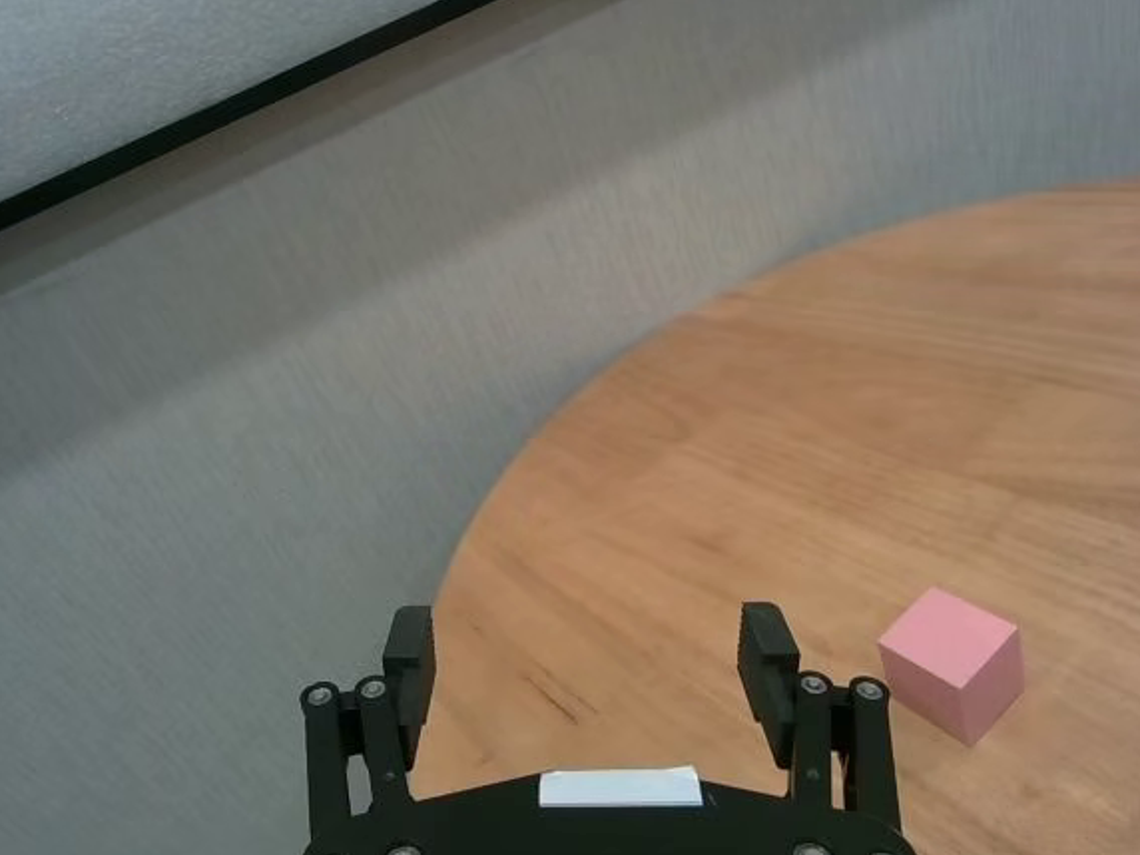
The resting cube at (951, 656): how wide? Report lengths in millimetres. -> Approximately 43mm.
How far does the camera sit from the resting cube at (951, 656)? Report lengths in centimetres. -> Approximately 24.3cm.
